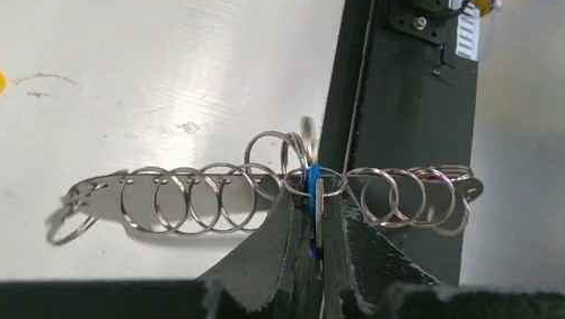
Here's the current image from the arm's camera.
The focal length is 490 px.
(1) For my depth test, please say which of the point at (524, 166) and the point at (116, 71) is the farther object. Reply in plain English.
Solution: The point at (524, 166), it's more distant.
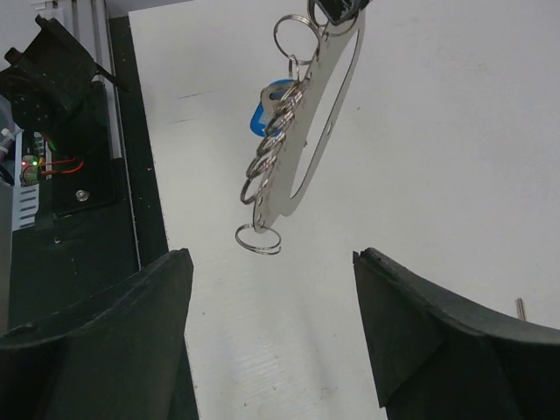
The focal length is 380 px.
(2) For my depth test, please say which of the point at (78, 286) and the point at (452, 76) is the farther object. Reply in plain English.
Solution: The point at (452, 76), it's more distant.
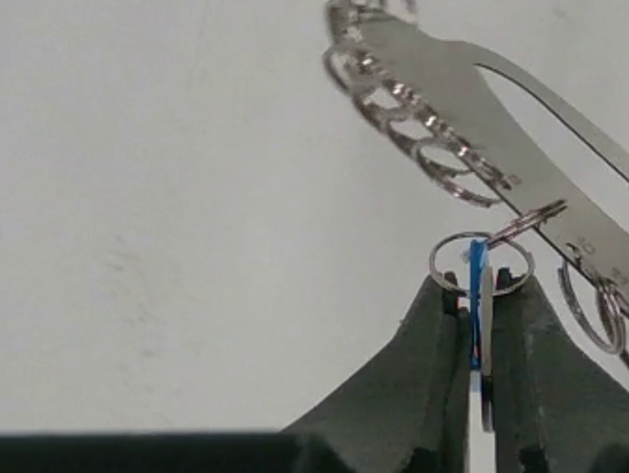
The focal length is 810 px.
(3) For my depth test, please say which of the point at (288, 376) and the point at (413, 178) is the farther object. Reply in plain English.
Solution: The point at (288, 376), it's more distant.
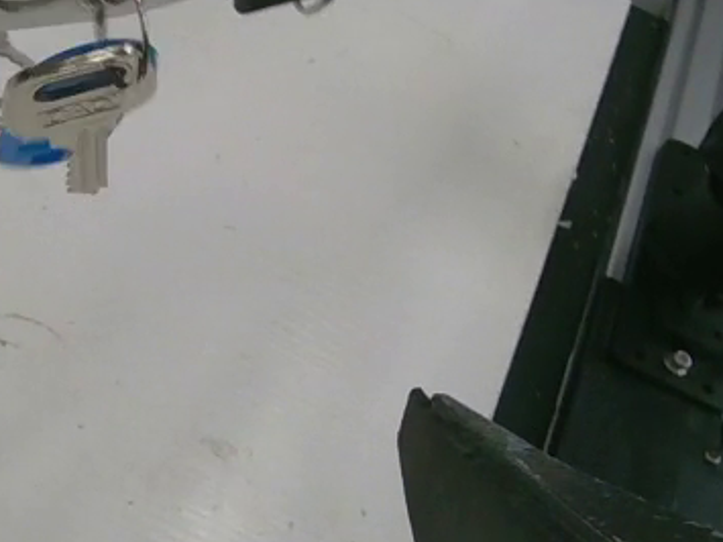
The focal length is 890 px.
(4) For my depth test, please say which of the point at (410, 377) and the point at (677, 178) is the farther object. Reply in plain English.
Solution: The point at (677, 178), it's more distant.
